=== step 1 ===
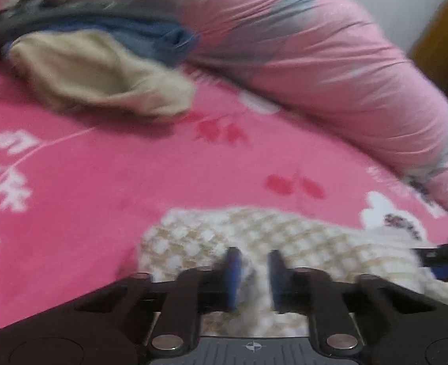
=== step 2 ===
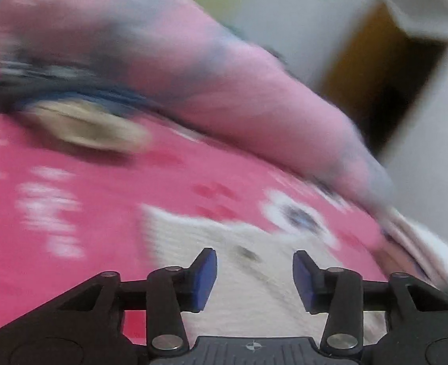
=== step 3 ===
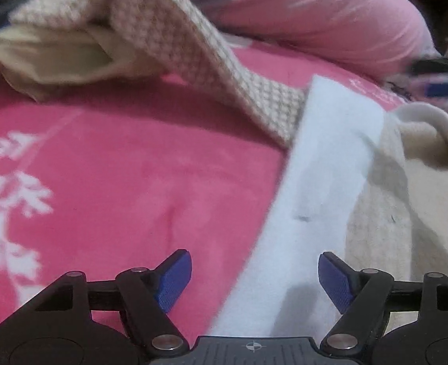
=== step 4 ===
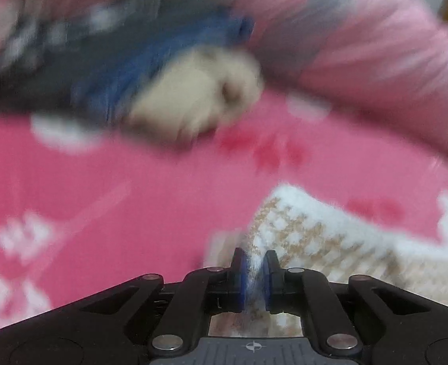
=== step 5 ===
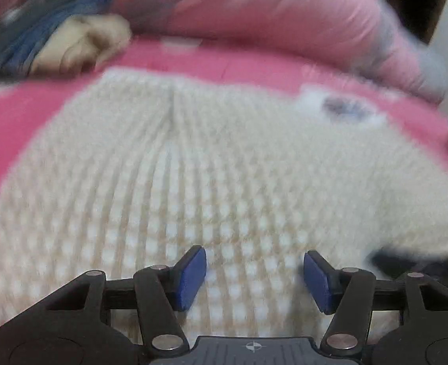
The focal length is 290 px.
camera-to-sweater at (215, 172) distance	0.213 meters
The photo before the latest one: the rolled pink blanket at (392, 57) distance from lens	0.455 meters
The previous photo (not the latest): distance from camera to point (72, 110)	0.293 meters
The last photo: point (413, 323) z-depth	0.060 meters
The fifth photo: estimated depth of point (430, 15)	1.630 meters
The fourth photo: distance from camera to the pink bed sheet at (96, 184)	0.242 meters
